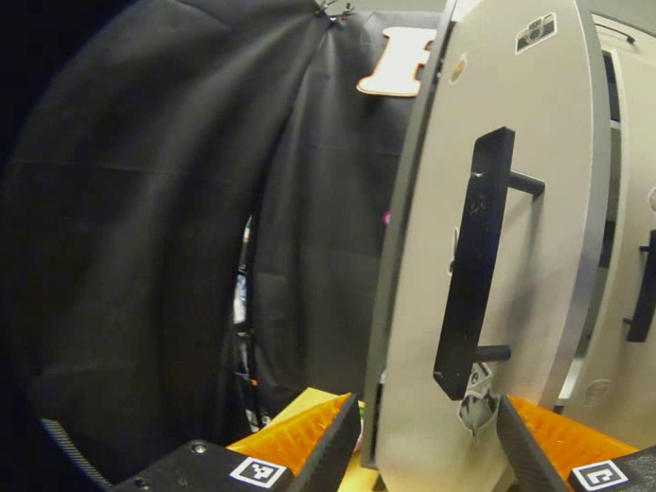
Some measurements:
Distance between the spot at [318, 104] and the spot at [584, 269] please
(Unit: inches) Somewhere around 32 inches.
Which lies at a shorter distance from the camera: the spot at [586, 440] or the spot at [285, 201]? The spot at [586, 440] is closer to the camera.
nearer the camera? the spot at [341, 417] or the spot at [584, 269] Going with the spot at [584, 269].
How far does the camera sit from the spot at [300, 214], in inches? 29 inches, roughly.
